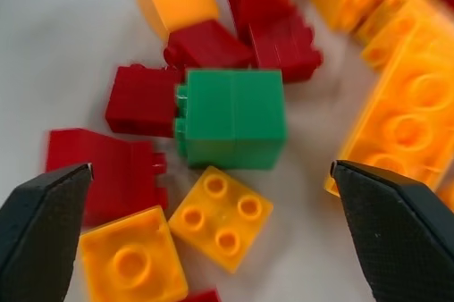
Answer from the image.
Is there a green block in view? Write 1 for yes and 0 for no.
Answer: 1
